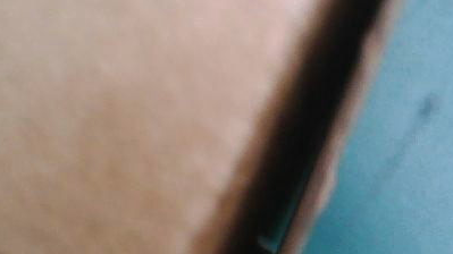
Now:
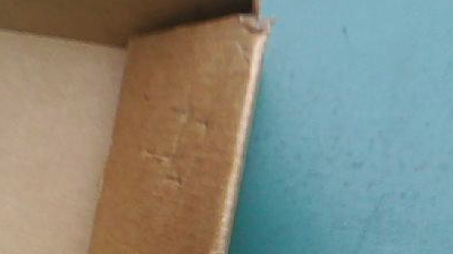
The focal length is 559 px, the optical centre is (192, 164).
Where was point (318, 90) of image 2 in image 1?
out of view
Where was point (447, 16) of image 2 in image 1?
out of view
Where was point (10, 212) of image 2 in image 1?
out of view
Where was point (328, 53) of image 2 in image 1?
out of view
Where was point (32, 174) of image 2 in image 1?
out of view
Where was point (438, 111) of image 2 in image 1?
out of view
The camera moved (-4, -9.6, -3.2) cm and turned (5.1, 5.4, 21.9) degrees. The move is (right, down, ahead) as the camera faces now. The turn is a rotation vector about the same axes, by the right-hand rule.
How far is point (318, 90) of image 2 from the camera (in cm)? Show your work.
In image 1: out of view, so can't triangulate
Estimated depth ≈ 27.8 cm
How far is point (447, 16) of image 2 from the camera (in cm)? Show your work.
In image 1: out of view, so can't triangulate
Estimated depth ≈ 27.6 cm
